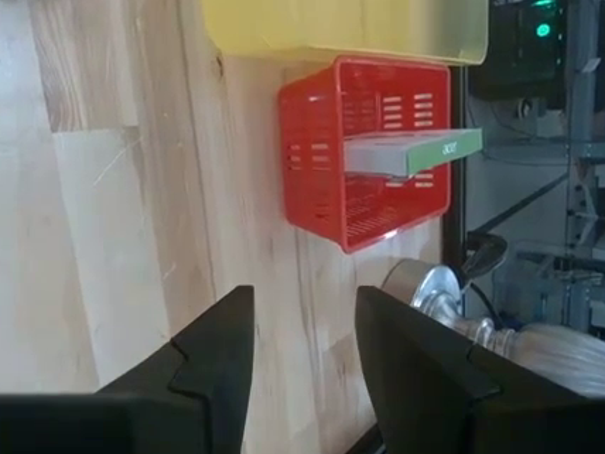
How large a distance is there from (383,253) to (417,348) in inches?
14.01

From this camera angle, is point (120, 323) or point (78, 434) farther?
point (120, 323)

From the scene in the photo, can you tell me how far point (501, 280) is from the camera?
3.540 meters

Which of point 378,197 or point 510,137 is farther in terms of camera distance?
point 510,137

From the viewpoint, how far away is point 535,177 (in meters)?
3.637

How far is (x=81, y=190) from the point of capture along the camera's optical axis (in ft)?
0.666

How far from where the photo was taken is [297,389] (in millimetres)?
344

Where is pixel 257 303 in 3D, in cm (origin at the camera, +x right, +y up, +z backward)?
(-3.0, -5.0, -30.2)

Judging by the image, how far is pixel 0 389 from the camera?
0.183 metres

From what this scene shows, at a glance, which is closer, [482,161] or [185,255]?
[185,255]

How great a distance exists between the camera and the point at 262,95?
0.946 ft

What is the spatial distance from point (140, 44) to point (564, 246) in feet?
12.520

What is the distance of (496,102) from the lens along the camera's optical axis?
2825mm

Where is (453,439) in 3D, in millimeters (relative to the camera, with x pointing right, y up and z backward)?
(21, -30, -66)

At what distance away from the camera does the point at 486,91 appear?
277.2 centimetres

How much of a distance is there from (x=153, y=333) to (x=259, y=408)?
4.36 inches

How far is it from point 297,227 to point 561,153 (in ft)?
9.862

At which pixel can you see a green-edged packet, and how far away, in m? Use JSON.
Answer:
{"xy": [414, 156], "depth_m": 0.263}
